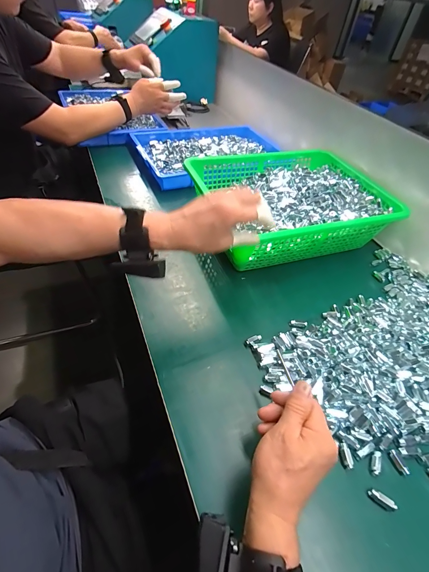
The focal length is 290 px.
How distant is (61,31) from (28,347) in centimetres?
132.4

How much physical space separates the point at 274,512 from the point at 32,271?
4.715 feet

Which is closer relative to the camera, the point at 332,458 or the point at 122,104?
the point at 332,458

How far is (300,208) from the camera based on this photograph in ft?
1.974

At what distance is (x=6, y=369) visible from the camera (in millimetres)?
1171

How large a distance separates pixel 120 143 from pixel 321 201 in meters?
0.647

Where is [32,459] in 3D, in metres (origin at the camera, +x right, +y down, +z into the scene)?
(-0.250, 0.238, 0.397)

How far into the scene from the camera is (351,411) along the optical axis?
38.1 centimetres

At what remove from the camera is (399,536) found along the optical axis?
315 mm

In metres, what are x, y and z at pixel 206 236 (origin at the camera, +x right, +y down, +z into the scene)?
(-0.010, -0.064, 0.374)

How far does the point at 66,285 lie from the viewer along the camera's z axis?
53.41 inches

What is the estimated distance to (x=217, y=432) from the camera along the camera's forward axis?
36.0cm

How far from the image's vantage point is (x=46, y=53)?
90.5cm

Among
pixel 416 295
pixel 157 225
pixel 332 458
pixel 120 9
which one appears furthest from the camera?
pixel 120 9

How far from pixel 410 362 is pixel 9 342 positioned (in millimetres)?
1392

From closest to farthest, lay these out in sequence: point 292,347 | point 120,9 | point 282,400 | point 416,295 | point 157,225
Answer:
point 282,400, point 157,225, point 292,347, point 416,295, point 120,9

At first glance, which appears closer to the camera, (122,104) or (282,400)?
(282,400)

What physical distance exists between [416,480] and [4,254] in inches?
22.28

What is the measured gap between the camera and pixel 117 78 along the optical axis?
40.51 inches

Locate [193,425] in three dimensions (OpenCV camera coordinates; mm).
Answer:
(-27, 177, 367)

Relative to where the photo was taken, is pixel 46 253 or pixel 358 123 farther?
pixel 358 123

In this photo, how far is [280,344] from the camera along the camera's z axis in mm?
455

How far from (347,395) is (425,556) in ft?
0.554
